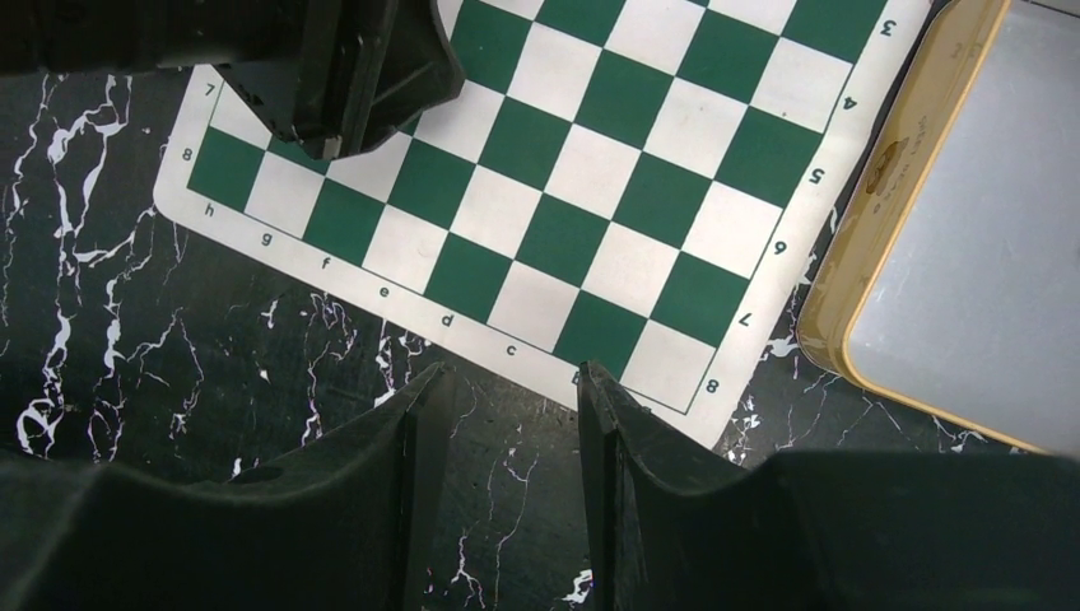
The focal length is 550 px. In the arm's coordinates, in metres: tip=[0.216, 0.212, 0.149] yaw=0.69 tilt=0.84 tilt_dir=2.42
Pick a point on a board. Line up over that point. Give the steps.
Board: pixel (578, 222)
Where the gripper would land: (567, 334)
Gap right in the image ≈ 0.006 m
Gap up in the image ≈ 0.056 m
Image right, in the arm's axes = (cos(yaw), sin(yaw)) = (cos(0.69), sin(0.69)) = (0.771, 0.637)
Image up, in the arm's axes = (-sin(yaw), cos(yaw)) = (-0.637, 0.771)
Move = gap right × image right + gap up × image up = 0.006 × (0.771, 0.637) + 0.056 × (-0.637, 0.771) = (-0.031, 0.047) m
New position = tip + move = (0.216, 0.212) + (-0.031, 0.047) = (0.185, 0.259) m
Distance to move = √((-0.031)² + 0.047²) = 0.056 m
Lined up before moving (within 0.02 m)? 0.056 ≥ 0.02, so no
